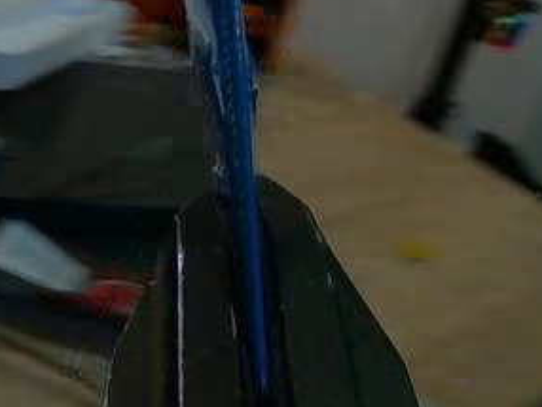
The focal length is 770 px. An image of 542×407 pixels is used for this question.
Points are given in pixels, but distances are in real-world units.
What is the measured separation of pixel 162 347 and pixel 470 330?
0.350 m

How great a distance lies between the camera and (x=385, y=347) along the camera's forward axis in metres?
0.080

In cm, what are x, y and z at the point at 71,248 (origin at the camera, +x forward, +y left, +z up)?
(33.6, 8.7, -2.0)

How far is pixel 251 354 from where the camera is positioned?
0.076 metres

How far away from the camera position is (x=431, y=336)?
1.289 feet

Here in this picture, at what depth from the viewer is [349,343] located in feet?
0.257

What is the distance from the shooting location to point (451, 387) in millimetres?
367

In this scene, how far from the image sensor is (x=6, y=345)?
0.311 m

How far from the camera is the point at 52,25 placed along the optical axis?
1.412 ft

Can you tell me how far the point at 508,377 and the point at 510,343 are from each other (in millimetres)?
27

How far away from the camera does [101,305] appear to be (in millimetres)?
319

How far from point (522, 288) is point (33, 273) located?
268 millimetres

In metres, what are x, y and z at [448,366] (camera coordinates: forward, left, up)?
(0.377, -0.079, -0.072)

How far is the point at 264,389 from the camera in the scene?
2.92 inches

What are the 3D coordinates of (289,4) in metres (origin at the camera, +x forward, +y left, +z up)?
(0.597, -0.014, 0.155)
